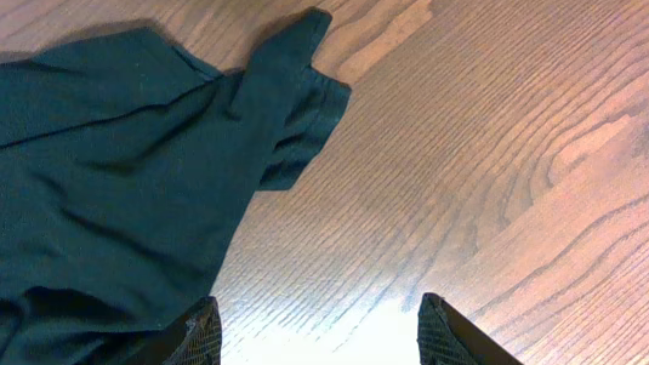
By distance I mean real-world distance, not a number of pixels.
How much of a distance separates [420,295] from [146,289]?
8.91 inches

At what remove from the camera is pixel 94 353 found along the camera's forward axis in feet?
1.020

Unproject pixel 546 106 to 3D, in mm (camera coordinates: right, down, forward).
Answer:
(191, -66, 341)

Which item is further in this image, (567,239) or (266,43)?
(567,239)

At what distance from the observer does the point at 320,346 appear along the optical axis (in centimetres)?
32.8

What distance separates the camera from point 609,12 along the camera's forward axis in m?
0.345

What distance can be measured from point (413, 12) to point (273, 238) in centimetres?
22.1

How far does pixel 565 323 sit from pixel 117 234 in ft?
1.274

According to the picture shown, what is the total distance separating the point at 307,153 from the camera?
1.059 ft

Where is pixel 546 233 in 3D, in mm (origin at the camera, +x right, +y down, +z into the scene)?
(193, 44, 343)

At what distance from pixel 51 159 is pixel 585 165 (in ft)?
1.464

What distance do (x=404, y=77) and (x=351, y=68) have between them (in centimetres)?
4.5

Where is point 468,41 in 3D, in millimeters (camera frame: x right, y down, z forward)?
(122, -119, 334)

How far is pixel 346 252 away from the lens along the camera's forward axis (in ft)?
1.077

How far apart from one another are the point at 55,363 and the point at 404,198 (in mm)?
313

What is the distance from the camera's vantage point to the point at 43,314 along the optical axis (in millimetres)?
307

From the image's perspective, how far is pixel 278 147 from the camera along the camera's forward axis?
32.1 centimetres

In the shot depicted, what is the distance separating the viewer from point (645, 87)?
34.9 cm

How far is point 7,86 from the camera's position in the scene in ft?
0.987

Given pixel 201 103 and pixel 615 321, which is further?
pixel 615 321

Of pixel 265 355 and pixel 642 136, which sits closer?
pixel 265 355
